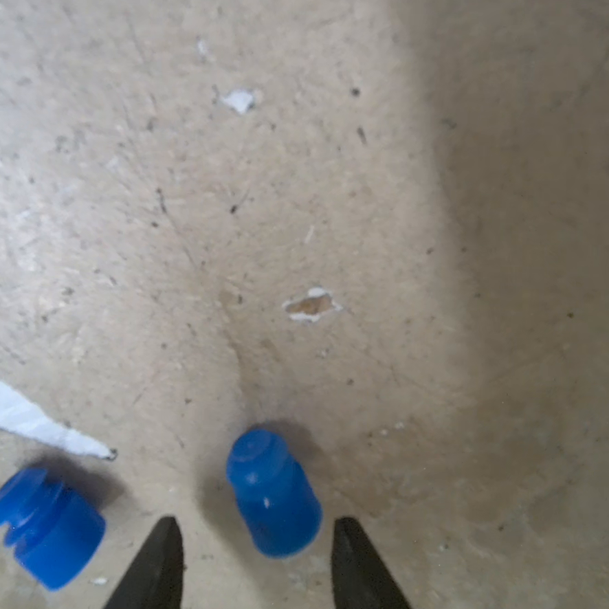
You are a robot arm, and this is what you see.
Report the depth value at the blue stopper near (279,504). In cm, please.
9.2 centimetres
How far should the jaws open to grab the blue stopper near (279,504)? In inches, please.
0.6 inches
